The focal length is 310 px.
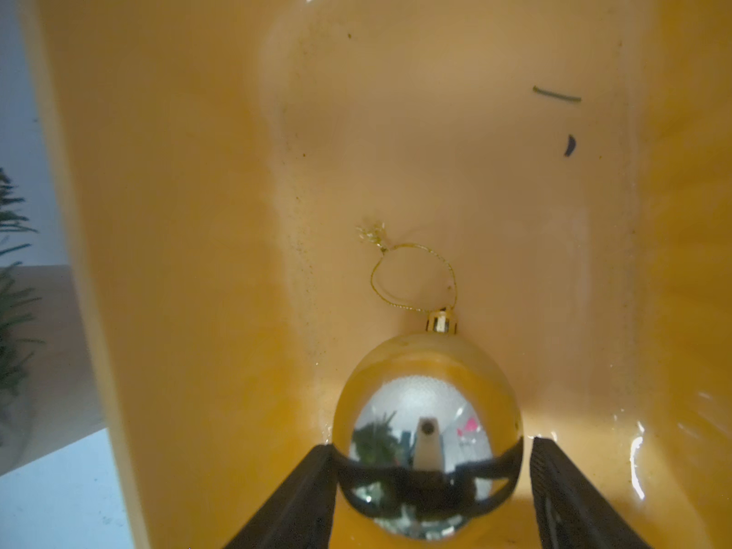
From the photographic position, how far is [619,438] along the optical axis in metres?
0.104

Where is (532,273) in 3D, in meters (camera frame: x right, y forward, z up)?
(0.063, 0.109, 0.000)

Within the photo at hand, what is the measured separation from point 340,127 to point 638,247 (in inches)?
4.68

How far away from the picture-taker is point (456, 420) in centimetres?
6.9

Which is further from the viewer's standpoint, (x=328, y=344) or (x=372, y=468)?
(x=328, y=344)

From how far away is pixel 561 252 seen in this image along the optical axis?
0.345 ft

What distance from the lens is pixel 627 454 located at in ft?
0.338

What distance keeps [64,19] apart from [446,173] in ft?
0.337

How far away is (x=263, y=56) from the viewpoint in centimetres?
12.4

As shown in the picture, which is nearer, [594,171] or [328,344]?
[594,171]

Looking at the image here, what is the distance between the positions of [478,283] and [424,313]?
0.96 inches

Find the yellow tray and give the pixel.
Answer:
(164,239)

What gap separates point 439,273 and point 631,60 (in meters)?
0.093

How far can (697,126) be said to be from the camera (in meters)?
0.080

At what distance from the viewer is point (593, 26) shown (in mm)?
97

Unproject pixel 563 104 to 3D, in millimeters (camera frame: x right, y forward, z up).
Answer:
(70, 102, 56)

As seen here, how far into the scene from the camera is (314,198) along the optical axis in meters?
0.132

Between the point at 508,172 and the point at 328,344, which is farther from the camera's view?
the point at 328,344
